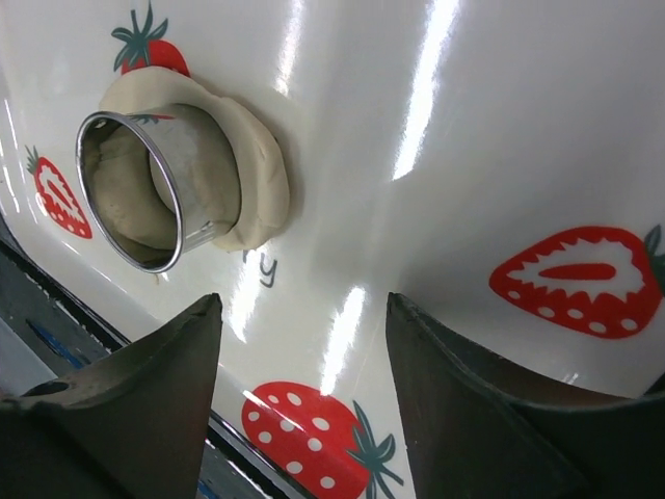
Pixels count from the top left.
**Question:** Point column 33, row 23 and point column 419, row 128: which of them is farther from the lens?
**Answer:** point column 33, row 23

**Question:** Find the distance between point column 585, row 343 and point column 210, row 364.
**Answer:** 4 inches

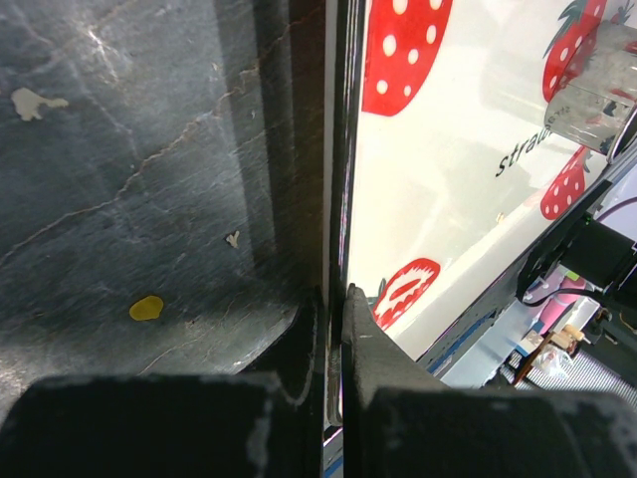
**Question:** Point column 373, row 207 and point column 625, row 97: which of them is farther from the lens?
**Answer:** point column 625, row 97

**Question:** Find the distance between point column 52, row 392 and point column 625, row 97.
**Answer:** 9 inches

